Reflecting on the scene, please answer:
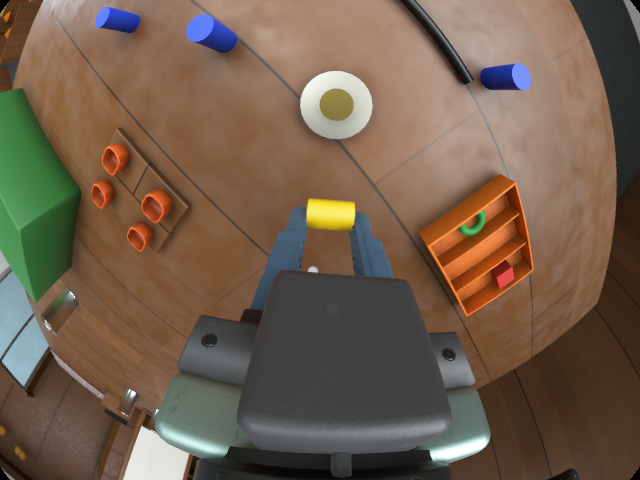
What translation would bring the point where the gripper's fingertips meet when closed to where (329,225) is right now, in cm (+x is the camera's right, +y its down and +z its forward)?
(-0.1, 0.5, -1.7)

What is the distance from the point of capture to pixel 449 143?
0.631 feet

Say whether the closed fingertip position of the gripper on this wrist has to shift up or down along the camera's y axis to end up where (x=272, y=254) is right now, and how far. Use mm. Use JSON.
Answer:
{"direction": "down", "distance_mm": 21}

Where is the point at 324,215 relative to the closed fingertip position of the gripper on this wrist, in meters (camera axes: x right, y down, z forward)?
(-0.004, -0.001, -0.020)

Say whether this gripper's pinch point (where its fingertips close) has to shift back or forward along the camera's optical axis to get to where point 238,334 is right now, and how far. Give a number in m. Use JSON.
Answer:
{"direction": "back", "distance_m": 0.109}

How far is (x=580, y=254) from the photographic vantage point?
0.808 ft

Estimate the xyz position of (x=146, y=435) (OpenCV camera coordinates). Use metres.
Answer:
(-1.106, 1.246, 0.836)

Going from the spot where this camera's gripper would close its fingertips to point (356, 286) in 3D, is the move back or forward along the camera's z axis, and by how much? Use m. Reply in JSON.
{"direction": "back", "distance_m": 0.120}

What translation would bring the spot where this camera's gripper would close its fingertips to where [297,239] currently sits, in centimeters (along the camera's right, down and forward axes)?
(-1.9, 1.4, -4.3)

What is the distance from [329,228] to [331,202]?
17 mm

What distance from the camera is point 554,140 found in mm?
168

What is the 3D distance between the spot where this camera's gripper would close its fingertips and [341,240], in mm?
88

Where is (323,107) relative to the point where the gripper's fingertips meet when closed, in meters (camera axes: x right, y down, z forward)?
(-0.004, -0.093, 0.003)

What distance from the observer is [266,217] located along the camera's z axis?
24.2 cm

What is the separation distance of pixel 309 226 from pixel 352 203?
0.104 feet

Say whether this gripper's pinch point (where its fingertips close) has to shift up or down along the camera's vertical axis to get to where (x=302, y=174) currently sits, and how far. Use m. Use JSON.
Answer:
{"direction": "up", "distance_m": 0.048}

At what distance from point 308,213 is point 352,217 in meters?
0.028

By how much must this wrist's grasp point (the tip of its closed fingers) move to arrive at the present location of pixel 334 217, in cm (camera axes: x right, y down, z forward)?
(0.2, 0.0, -2.0)

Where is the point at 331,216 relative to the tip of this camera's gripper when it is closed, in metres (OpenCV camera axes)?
(0.001, 0.000, -0.020)

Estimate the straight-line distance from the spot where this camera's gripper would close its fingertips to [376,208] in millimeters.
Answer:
83
